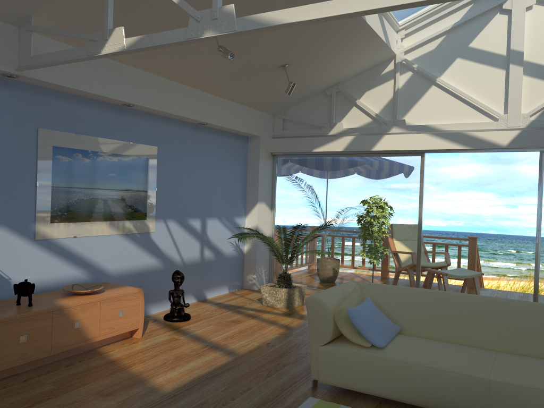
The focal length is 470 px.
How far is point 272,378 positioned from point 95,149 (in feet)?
8.68

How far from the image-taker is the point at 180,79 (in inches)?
201

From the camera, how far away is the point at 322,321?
10.7ft

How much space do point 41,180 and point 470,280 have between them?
21.0ft

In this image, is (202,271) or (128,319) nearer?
(128,319)

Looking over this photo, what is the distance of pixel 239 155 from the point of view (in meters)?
6.63

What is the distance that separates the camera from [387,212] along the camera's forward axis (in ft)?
18.6

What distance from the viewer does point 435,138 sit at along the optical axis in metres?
5.83

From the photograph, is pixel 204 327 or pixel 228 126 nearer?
pixel 204 327

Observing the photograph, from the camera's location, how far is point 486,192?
11604 millimetres

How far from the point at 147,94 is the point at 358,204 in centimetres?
316

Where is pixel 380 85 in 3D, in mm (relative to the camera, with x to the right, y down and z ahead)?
(1439, -1574, 6272)

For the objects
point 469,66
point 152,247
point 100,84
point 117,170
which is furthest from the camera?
point 469,66

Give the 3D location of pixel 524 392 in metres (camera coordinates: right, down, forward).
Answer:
(1.41, 1.06, 2.64)

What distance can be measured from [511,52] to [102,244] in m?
4.99

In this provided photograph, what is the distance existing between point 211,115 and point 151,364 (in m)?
3.08

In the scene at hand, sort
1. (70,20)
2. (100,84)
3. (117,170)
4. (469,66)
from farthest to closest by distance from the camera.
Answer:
(469,66) → (117,170) → (100,84) → (70,20)

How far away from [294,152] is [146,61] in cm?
281

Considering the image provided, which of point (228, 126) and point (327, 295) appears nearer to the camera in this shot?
point (327, 295)

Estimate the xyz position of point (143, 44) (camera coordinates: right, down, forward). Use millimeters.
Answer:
(-799, -991, 2935)

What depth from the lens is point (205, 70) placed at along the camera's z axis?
5.05 meters

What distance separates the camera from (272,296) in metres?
5.74

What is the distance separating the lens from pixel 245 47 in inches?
190
